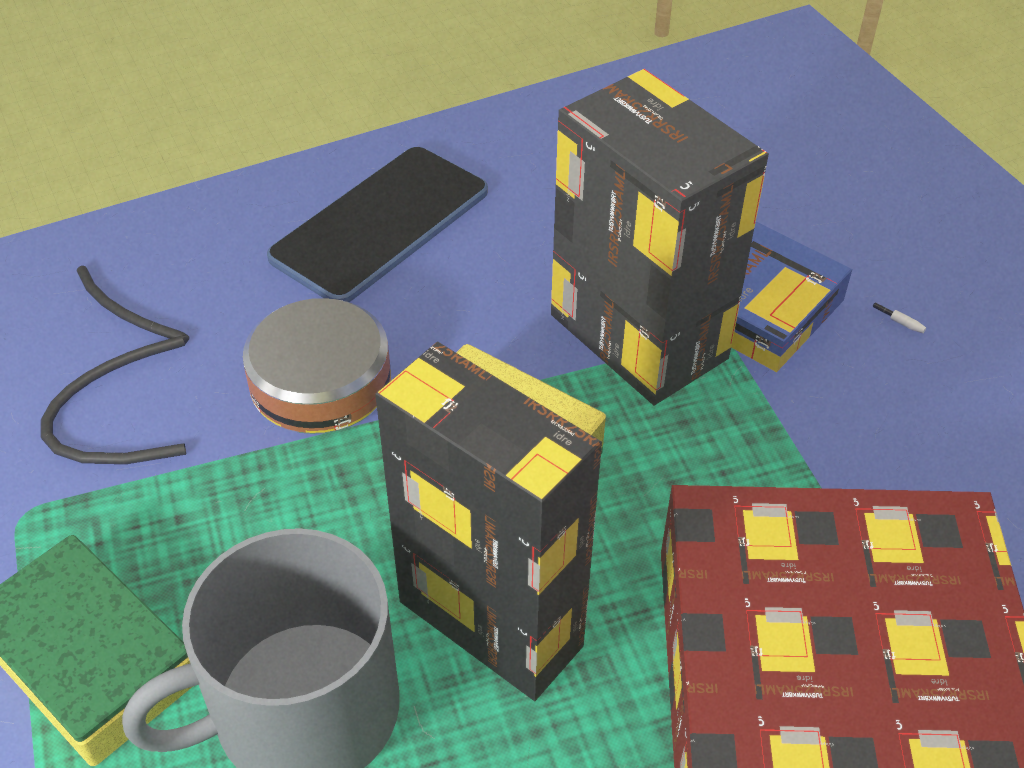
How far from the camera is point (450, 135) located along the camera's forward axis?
929 millimetres

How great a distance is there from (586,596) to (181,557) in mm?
227

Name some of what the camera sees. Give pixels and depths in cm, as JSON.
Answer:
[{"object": "box", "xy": [785, 297], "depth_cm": 77.6}, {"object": "plug", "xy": [901, 318], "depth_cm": 79.6}]

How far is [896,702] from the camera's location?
0.557 m

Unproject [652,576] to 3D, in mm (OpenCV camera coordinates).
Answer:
(75, 103, 674)

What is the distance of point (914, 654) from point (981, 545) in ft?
0.246

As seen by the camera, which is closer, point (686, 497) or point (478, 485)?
point (478, 485)

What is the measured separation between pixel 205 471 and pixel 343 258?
0.599 ft

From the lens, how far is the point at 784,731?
548mm

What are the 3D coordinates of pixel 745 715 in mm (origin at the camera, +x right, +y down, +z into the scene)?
(102, 145, 553)

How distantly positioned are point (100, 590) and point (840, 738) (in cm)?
36.1

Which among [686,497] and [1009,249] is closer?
[686,497]

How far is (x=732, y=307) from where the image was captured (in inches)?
29.16

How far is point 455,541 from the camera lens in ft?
1.883

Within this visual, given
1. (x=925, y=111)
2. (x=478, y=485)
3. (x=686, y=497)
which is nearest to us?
(x=478, y=485)

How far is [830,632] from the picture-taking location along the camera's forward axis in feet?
1.906

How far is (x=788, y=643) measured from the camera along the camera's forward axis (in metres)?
0.577

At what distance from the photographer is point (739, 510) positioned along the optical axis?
62.7 centimetres
